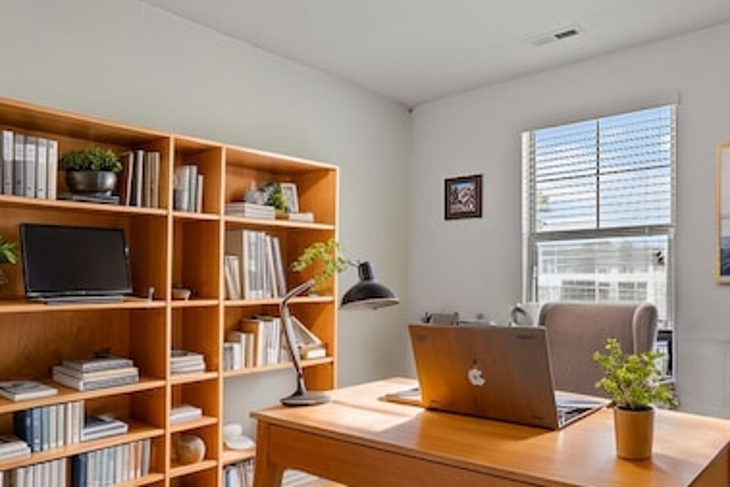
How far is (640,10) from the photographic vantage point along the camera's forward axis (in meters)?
3.19

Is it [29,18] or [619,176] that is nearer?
[29,18]

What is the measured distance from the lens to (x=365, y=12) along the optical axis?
10.3 feet

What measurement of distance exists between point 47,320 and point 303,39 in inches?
78.8

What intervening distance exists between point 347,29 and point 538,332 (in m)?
2.36

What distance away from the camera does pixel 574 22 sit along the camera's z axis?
130 inches

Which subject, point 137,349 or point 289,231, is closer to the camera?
point 137,349

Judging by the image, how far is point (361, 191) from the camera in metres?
4.21

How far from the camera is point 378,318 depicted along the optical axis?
14.0ft

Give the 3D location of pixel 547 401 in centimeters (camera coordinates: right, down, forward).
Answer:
(47, 41, 156)

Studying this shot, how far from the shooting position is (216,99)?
3.32m

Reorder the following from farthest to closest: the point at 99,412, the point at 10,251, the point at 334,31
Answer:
the point at 334,31 → the point at 99,412 → the point at 10,251

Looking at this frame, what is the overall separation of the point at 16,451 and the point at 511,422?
1.79 m

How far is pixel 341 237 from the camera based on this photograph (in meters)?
3.99

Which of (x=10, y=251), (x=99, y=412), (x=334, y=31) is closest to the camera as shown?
(x=10, y=251)

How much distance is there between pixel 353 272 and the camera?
3983 millimetres

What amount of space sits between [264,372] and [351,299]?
1647 millimetres

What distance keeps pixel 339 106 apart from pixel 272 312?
1.50 meters

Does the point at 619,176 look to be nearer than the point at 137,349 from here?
No

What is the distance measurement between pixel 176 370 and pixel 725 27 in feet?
10.9

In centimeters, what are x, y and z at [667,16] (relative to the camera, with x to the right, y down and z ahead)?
(154, -115, 327)

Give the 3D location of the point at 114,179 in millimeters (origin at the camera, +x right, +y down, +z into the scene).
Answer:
(-1044, -259, 2506)

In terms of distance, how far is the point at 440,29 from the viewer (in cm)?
336
